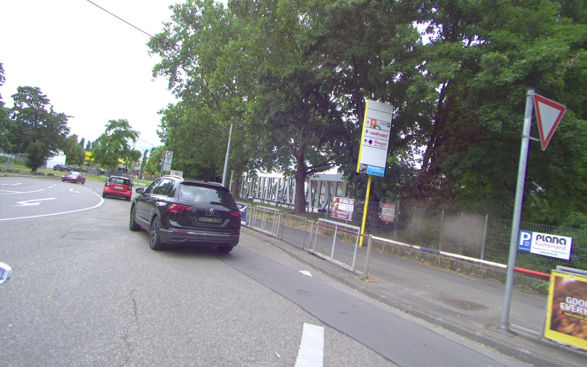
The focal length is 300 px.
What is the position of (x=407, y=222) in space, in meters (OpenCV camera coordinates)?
(3.81, 1.00, 10.24)

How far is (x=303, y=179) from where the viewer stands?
19563mm

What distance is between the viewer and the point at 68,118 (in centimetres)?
4537

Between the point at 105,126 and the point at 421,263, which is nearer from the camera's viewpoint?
the point at 421,263

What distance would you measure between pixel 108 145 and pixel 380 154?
68580 millimetres

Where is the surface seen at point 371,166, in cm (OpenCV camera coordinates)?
(270, -86, 1071)

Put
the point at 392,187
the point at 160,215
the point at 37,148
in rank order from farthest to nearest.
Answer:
the point at 37,148 → the point at 392,187 → the point at 160,215

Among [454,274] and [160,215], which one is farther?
[454,274]

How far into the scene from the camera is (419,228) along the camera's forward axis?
32.5ft

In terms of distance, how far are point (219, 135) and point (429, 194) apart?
27.3 meters

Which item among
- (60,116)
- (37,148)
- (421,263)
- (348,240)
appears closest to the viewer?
(421,263)

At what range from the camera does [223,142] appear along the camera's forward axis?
2955 centimetres

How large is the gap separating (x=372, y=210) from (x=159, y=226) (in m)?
9.73

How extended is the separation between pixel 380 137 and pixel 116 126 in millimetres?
65071

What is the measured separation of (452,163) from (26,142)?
53742 millimetres

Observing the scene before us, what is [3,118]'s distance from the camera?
31.6 m

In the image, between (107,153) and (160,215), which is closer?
(160,215)

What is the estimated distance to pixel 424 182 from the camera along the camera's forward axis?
1244cm

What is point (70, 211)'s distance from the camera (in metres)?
10.5

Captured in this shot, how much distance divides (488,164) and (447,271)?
3786mm

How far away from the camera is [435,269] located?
8601 mm

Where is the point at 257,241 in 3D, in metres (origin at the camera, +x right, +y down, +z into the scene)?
(-1.31, 1.66, 10.55)

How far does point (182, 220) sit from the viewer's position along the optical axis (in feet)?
19.4
